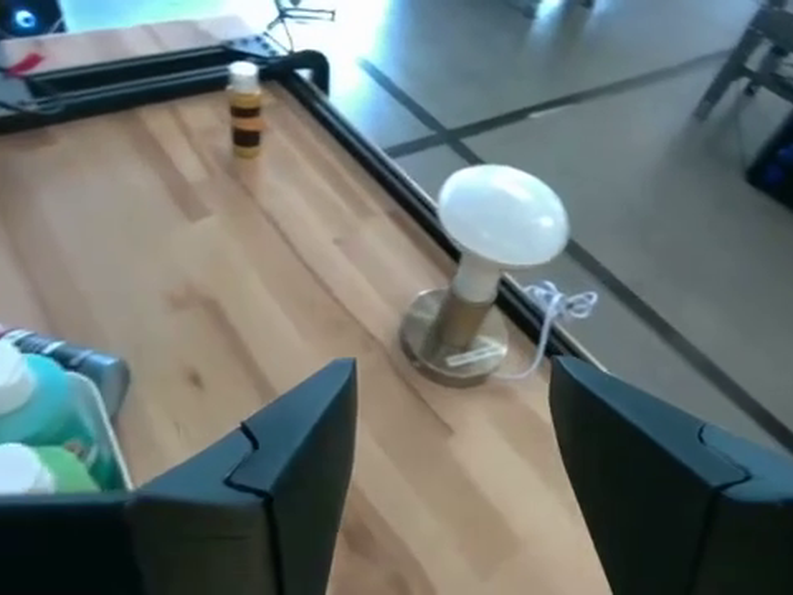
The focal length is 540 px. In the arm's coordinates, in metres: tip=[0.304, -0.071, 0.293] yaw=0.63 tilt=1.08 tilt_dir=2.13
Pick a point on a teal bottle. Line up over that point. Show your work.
Teal bottle: at (12, 399)
Going straight down, the gripper lands: below the picture
Gap right in the picture ≈ -0.173 m
Gap up in the picture ≈ 0.062 m
Picture right, in the arm's axes = (cos(yaw), sin(yaw)) = (cos(0.63), sin(0.63)) = (0.808, 0.589)
Picture up, in the arm's axes = (-sin(yaw), cos(yaw)) = (-0.589, 0.808)
Move = gap right · picture right + gap up · picture up = -0.173 · (0.808, 0.589) + 0.062 · (-0.589, 0.808) = (-0.176, -0.052) m
Target = tip + move = (0.304, -0.071) + (-0.176, -0.052) = (0.128, -0.123) m
Length of the move = √((-0.176)² + (-0.052)²) = 0.184 m
Lined up already (within 0.02 m)? 0.184 ≥ 0.02, so no
